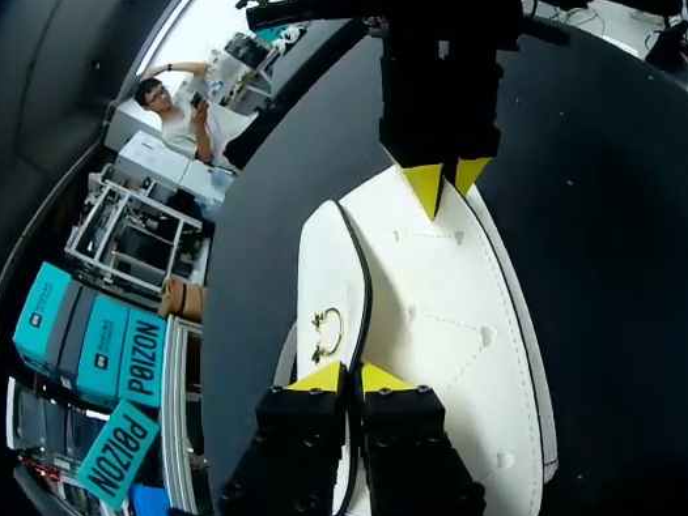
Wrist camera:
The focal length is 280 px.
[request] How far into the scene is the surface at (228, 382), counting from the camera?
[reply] Maybe 12.8 inches.
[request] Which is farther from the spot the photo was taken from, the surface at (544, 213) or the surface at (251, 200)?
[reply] the surface at (251, 200)
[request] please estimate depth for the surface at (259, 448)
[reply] Maybe 2.5 inches.
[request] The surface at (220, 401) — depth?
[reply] The surface at (220, 401) sits about 12.8 inches away.
